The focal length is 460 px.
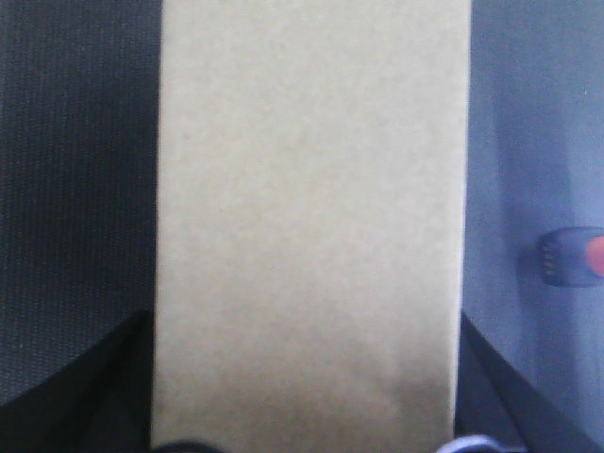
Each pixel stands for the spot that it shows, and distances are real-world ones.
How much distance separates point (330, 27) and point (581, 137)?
38.1 cm

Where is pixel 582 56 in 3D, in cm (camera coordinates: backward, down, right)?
(-38.8, -12.5, 24.3)

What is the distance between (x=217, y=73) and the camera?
0.258ft

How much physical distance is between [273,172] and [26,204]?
0.405 ft

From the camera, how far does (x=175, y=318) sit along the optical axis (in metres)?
0.076

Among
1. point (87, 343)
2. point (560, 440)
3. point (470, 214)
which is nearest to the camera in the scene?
point (560, 440)

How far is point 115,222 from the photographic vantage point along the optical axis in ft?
0.582

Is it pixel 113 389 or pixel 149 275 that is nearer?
pixel 113 389

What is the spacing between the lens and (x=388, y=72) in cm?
7.8

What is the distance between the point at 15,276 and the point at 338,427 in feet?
0.435

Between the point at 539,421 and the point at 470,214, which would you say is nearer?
the point at 539,421

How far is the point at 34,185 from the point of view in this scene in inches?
6.51

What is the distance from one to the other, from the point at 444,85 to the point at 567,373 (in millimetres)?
346

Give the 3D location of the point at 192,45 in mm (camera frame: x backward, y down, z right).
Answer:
(-79, -27, -16)

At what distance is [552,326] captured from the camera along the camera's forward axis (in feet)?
1.106

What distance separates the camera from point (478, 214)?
0.305m

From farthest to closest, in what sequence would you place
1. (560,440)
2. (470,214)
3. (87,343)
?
(470,214) → (87,343) → (560,440)

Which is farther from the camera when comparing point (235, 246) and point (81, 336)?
point (81, 336)

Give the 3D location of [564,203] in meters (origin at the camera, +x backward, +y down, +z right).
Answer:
(-0.361, -0.003, 0.212)

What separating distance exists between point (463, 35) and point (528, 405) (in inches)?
2.34

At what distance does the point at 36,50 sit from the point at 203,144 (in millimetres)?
130

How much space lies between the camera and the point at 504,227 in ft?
1.039

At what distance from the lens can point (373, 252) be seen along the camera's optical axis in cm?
7.7
